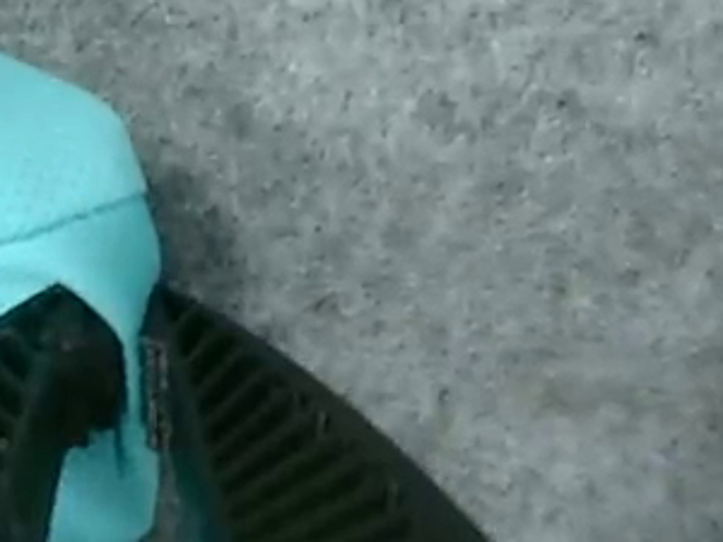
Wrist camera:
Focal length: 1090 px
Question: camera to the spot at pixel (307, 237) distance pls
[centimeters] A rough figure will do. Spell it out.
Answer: Fourteen centimetres

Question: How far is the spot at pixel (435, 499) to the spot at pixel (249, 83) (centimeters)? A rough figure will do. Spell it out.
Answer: Six centimetres

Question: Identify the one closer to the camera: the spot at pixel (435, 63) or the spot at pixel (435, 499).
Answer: The spot at pixel (435, 499)

